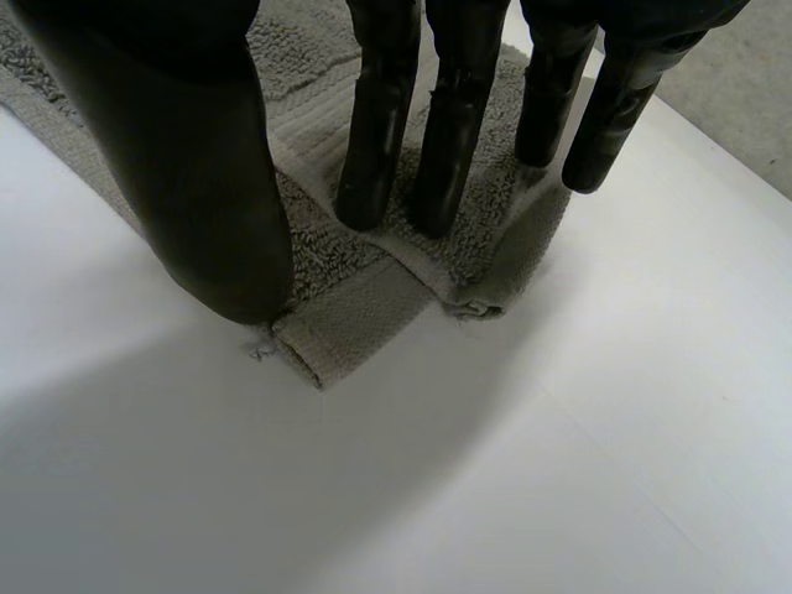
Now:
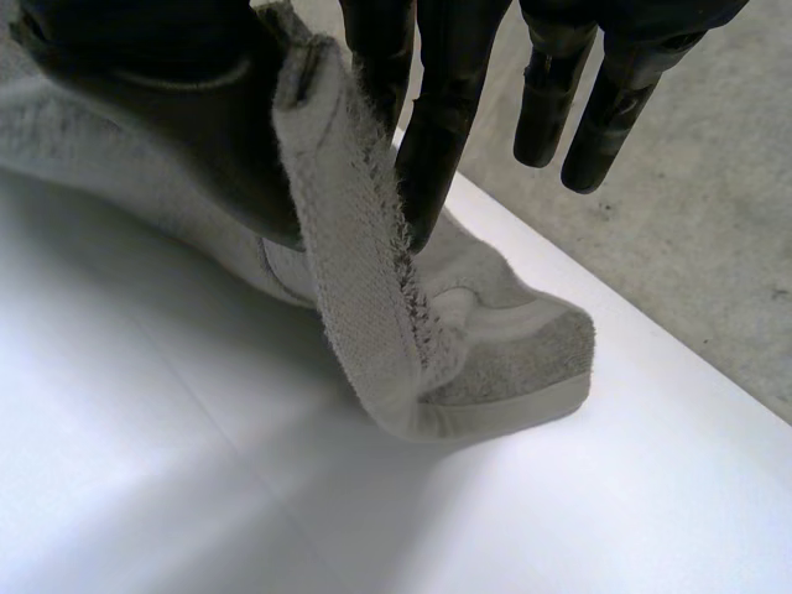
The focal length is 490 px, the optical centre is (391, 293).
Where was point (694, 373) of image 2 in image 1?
[754, 190]
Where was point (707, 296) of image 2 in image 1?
[784, 107]
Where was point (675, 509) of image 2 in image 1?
[714, 289]
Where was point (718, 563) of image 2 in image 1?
[753, 337]
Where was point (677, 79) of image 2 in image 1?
out of view
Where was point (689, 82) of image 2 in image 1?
out of view
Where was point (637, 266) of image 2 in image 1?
[705, 77]
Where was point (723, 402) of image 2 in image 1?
[782, 219]
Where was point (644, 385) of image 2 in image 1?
[695, 188]
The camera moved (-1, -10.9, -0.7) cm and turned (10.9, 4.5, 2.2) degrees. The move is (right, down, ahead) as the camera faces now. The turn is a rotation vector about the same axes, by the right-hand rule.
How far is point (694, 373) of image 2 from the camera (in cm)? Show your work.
In image 1: (754, 190)
Lens distortion: small
Without the rotation = (754, 190) rotated by (-10.9, -4.5, -2.2) degrees = (688, 275)
Disparity in y = 275 - 373 = -98 px
Pixels from centre = 275 - 293 = -18 px
Depth = (focal length · move down - pixels from centre · move ahead) / disparity = (490 · (-10.9) - (-18) · (-0.7)) / (-98) = (-5341 - 12.6) / (-98) = -5353.6 / (-98) = 54.6 cm
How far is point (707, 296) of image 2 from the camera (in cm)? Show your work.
In image 1: (784, 107)
Lens distortion: small
Without the rotation = (784, 107) rotated by (-10.9, -4.5, -2.2) degrees = (702, 202)
Disparity in y = 202 - 296 = -94 px
Pixels from centre = 202 - 293 = -91 px
Depth = (focal length · move down - pixels from centre · move ahead) / disparity = (490 · (-10.9) - (-91) · (-0.7)) / (-94) = (-5341 - 63.7) / (-94) = -5404.7 / (-94) = 57.5 cm
